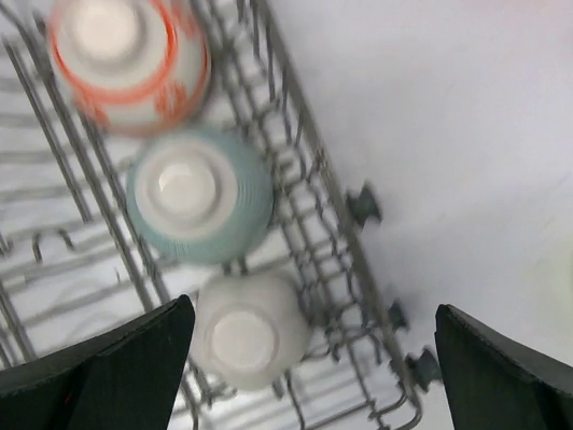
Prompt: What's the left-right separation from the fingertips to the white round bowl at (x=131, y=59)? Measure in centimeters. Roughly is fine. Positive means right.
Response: -13

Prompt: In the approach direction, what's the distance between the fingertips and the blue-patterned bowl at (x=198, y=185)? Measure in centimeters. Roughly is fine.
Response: 14

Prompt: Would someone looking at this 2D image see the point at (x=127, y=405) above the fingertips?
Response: no

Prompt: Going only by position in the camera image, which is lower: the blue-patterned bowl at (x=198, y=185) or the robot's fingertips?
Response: the robot's fingertips

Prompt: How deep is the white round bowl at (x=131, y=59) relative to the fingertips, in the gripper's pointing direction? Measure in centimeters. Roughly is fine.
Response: 19

